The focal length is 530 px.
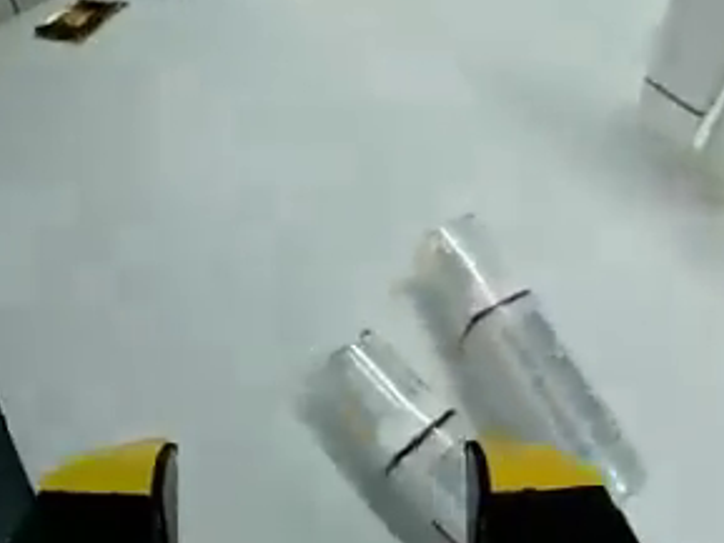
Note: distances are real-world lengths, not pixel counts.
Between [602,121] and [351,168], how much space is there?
0.488ft

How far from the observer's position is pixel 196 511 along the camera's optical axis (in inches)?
6.59

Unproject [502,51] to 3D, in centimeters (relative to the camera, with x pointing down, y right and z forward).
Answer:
(-13.7, 9.1, 30.6)

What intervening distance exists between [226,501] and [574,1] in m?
0.399

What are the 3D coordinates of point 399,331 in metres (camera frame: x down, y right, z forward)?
(0.024, 0.015, 0.206)

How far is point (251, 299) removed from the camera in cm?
21.4

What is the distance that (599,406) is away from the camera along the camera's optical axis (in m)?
0.160

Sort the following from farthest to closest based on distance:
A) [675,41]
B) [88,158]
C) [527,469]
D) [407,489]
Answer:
[88,158] → [675,41] → [407,489] → [527,469]

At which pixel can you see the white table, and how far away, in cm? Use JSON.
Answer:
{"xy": [266, 126], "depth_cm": 26.8}

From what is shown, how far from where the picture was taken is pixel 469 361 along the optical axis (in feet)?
0.606

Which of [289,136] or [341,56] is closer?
[289,136]

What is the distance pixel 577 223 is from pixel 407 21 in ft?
0.606

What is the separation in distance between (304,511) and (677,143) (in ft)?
0.894

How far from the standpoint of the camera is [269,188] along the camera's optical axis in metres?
0.245

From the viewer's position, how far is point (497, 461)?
9.5cm

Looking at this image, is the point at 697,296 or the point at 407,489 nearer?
the point at 407,489

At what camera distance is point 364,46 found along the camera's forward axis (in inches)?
12.09

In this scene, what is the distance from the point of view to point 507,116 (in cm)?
27.3
